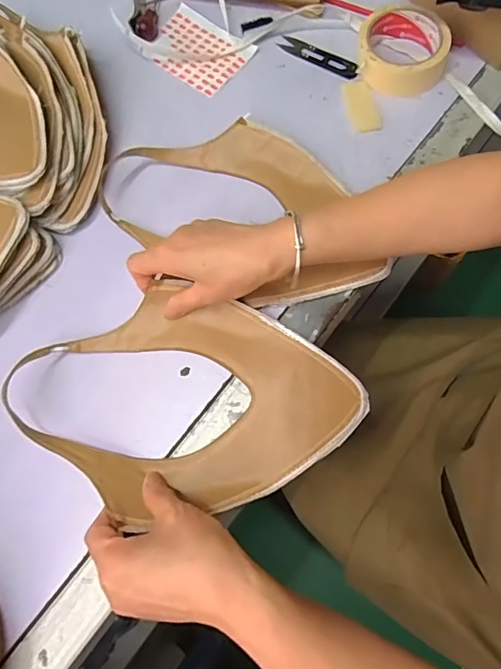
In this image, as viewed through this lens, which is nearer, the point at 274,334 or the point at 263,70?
the point at 274,334

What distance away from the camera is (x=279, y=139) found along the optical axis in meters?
0.429

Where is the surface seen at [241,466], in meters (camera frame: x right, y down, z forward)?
(-0.001, 0.104, 0.367)

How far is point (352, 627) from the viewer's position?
283 millimetres

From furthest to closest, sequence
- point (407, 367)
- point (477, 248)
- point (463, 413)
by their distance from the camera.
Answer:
point (407, 367), point (463, 413), point (477, 248)

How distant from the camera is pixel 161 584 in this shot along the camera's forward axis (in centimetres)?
29.4

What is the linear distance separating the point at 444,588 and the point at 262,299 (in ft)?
1.162

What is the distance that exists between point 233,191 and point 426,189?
20.9cm

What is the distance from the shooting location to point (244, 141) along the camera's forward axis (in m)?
0.440

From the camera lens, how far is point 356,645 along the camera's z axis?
272mm

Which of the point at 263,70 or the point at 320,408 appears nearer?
the point at 320,408

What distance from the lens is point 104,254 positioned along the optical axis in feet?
1.464

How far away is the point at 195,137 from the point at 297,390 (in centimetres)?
32.2

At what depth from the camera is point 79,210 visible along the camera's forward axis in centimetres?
45.1

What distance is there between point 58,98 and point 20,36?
0.098 m

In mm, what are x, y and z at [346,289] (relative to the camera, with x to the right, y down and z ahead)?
(93, -43, 389)

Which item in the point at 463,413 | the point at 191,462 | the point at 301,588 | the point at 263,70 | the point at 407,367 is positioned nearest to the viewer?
the point at 191,462

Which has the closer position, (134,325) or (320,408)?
(320,408)

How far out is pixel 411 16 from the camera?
43.4 cm

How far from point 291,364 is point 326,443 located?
7.3 cm

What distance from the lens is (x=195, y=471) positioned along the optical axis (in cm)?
37.4

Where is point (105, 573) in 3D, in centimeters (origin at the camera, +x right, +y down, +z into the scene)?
(-8.5, 14.8, 30.7)

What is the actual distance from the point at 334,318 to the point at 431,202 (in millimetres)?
134
